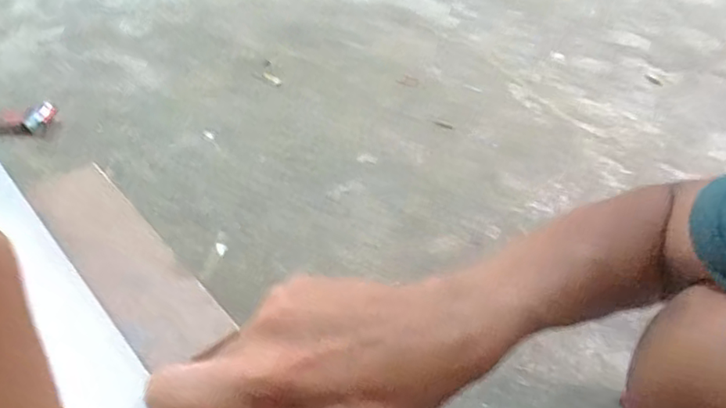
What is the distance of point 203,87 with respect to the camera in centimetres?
121.0

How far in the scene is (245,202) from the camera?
3.118 feet

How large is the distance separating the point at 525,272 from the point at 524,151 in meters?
0.822

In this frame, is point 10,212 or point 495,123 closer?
point 10,212

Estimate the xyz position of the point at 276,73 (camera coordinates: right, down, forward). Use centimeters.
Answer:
(-19.1, -28.8, 129.3)

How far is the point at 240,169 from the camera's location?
1021 mm

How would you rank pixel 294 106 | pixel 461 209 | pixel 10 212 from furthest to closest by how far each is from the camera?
pixel 294 106
pixel 461 209
pixel 10 212

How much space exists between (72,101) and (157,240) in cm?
74.5

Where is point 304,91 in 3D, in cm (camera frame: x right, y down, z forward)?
(-12.5, -24.3, 125.6)

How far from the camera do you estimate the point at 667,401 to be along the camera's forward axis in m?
0.323

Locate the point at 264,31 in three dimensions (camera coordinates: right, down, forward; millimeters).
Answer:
(-239, -421, 1425)

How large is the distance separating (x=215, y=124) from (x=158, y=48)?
0.376 metres

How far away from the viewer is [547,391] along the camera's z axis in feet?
2.337

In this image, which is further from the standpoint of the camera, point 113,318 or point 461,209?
point 461,209

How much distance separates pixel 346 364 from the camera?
234 millimetres

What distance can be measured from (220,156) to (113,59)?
478 millimetres

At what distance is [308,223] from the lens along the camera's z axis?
0.914 meters

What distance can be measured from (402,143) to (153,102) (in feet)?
1.643

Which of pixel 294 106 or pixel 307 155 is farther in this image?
pixel 294 106

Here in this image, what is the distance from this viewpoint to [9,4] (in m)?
1.433

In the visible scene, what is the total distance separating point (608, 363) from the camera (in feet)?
2.455

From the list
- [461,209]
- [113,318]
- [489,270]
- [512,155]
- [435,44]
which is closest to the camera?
[489,270]

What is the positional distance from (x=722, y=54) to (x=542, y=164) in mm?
649
